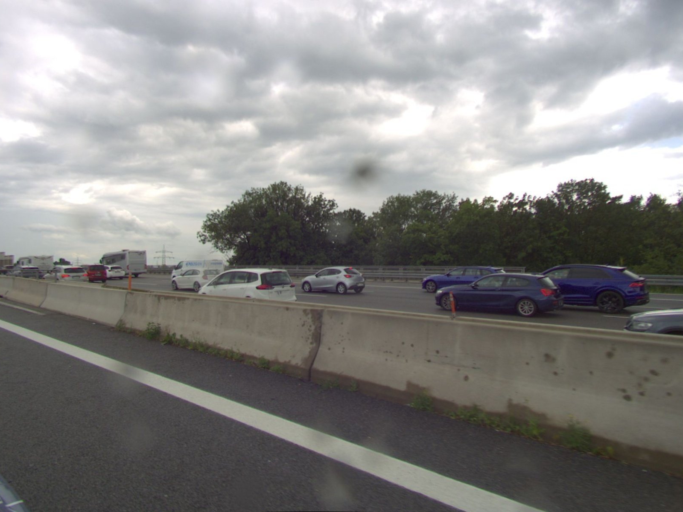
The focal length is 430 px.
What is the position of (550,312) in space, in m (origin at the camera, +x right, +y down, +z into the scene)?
(6.59, 1.74, 13.85)

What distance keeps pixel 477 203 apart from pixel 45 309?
240ft

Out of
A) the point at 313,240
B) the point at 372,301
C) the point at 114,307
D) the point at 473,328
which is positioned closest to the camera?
the point at 473,328

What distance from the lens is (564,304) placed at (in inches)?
538

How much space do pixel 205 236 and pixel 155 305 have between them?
2756 inches

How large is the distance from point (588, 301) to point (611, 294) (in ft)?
2.35

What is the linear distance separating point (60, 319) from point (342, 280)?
1448cm

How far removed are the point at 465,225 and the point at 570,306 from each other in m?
62.7

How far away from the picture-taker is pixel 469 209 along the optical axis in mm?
72200

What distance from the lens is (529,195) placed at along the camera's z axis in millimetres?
73355

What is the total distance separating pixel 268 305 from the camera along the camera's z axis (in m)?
11.8

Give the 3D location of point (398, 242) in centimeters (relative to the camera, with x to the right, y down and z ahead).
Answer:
(969, -228, 7443)

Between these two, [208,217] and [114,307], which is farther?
[208,217]

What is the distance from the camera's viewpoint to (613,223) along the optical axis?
74.2 m

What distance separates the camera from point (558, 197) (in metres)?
75.0

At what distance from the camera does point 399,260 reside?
72.1 metres

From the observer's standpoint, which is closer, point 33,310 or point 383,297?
point 33,310

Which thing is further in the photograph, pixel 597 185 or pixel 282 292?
pixel 597 185

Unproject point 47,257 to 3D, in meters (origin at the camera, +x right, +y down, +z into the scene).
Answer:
(-33.20, 0.11, 46.17)

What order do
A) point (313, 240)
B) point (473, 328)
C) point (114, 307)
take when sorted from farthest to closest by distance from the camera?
point (313, 240)
point (114, 307)
point (473, 328)

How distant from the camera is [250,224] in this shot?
73.6m

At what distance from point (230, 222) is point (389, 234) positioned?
95.2ft

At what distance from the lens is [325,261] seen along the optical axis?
7820 cm
